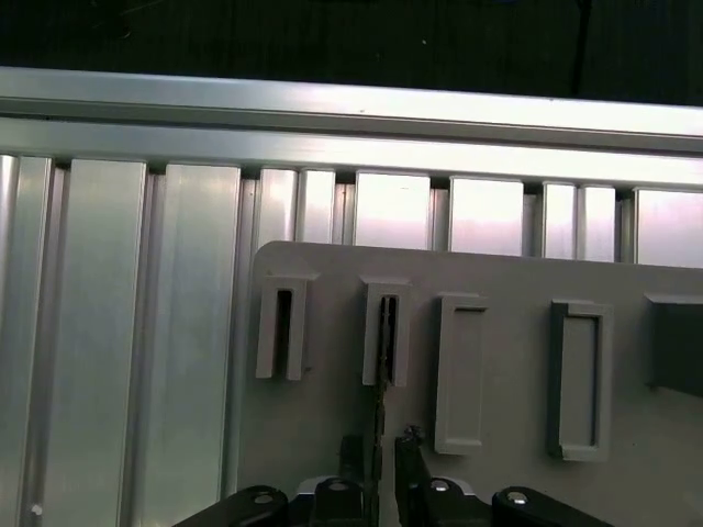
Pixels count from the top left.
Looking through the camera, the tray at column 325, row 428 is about 170 mm away.
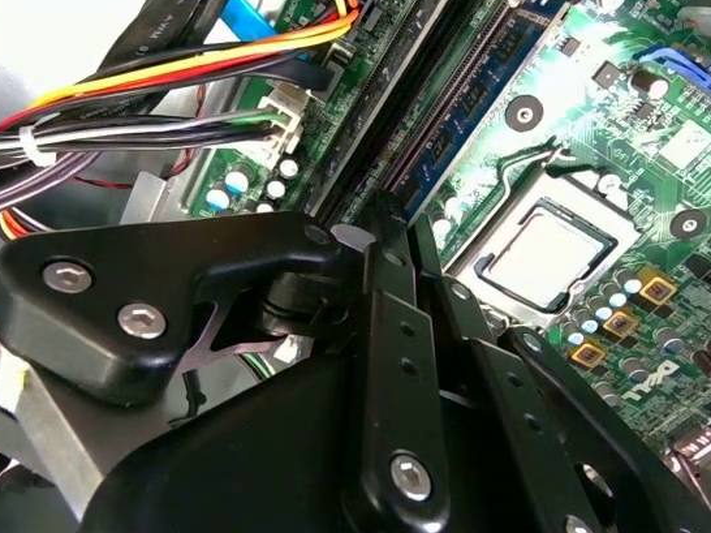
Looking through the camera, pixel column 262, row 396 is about 77 mm away.
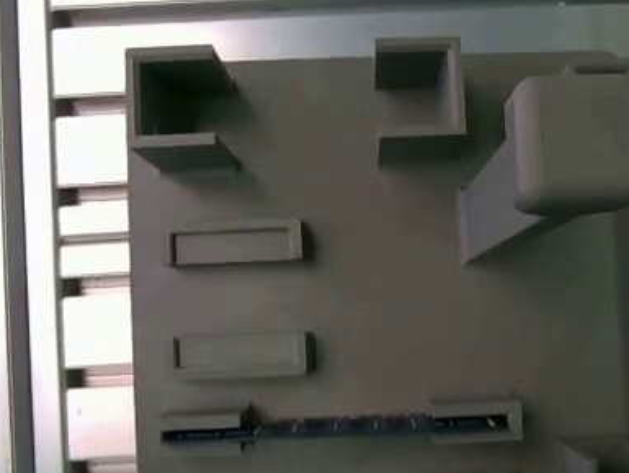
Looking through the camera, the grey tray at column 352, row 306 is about 274 mm away.
